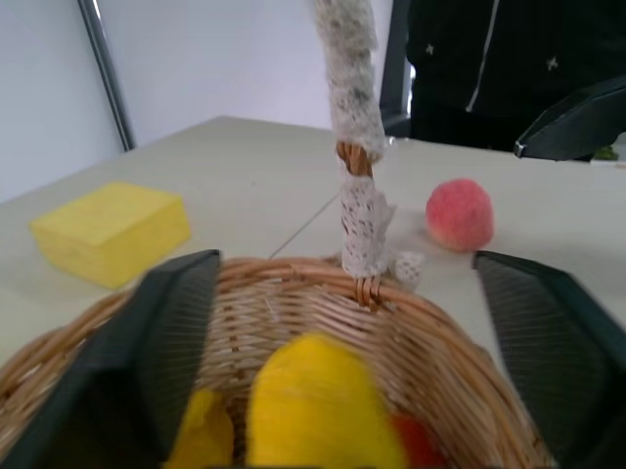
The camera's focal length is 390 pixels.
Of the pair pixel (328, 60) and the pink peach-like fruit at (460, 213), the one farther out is the pink peach-like fruit at (460, 213).
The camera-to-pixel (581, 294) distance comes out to 6.9 centimeters.
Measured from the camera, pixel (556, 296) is 7.0 centimeters away.
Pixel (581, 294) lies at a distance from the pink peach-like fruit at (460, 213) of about 29.0 centimeters.
